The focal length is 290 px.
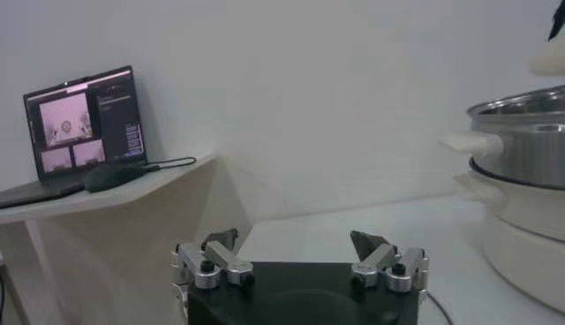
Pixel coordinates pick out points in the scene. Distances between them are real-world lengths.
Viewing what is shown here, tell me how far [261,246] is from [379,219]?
0.855ft

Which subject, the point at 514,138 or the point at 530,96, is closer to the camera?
the point at 514,138

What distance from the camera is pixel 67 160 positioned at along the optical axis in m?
0.782

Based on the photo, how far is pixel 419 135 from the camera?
657mm

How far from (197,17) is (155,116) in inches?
10.66

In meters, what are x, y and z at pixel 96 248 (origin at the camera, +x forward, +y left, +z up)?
(0.895, 0.582, -0.263)

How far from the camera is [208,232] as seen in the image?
31.82 inches

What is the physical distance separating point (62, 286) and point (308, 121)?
0.984 metres

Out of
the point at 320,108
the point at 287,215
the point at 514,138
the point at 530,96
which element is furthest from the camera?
the point at 287,215

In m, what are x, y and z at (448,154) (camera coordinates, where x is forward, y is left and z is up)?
(0.653, -0.371, 0.022)

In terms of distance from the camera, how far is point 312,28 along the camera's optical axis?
652 millimetres

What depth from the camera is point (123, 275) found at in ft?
2.946

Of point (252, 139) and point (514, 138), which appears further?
point (252, 139)

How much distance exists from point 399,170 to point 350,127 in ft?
0.506

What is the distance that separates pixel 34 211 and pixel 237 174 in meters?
0.410

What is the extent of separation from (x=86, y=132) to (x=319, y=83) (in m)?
0.622

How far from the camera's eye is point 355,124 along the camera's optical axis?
679 mm

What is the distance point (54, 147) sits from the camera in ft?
2.587

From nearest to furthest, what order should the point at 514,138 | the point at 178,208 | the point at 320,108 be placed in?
the point at 514,138, the point at 320,108, the point at 178,208

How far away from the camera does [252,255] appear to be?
60.2 centimetres

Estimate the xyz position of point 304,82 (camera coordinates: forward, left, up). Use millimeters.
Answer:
(680, -47, 190)

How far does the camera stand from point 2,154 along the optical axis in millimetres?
882

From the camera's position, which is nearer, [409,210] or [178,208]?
[409,210]
